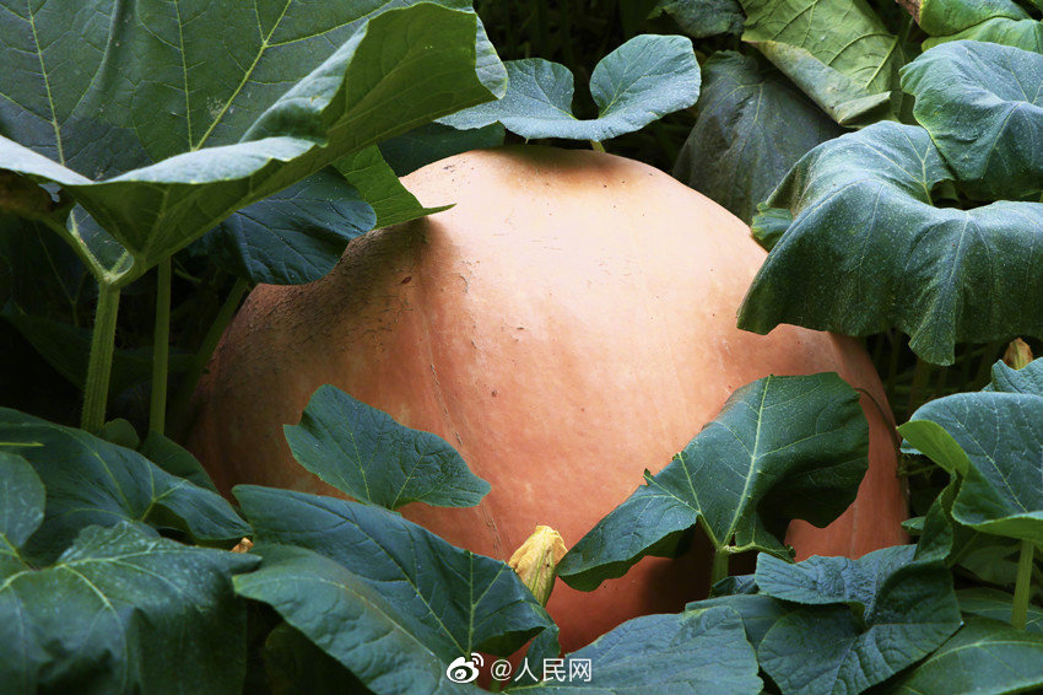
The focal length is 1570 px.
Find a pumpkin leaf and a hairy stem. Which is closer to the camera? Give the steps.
Pumpkin leaf: at (385, 574), depth ≈ 126.2 cm
Hairy stem: at (161, 349), depth ≈ 155.3 cm
Compare the depths: 126.2 < 155.3
Answer: pumpkin leaf
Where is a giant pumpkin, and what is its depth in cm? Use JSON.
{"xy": [538, 357], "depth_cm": 158.9}
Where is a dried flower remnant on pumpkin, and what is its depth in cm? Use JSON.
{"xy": [539, 561], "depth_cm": 144.0}
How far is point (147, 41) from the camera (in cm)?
147.7
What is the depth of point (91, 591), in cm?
110.7
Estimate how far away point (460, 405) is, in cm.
157.6
